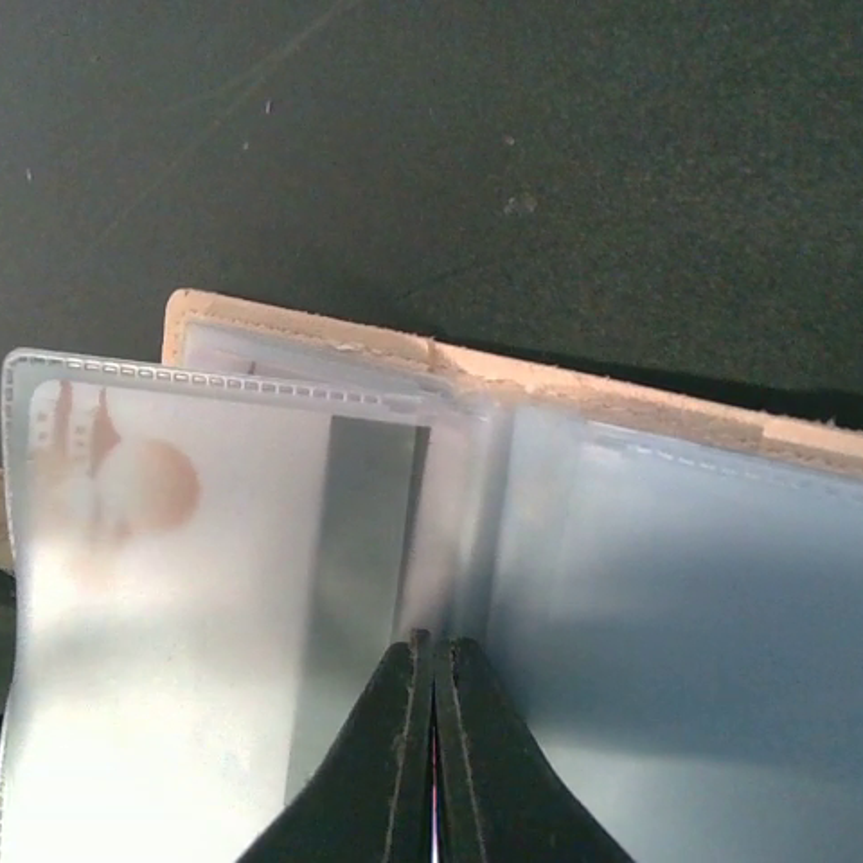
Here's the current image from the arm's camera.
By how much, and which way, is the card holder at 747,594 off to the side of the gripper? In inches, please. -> right: 1.2 in
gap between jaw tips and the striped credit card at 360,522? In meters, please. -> ~0.025 m
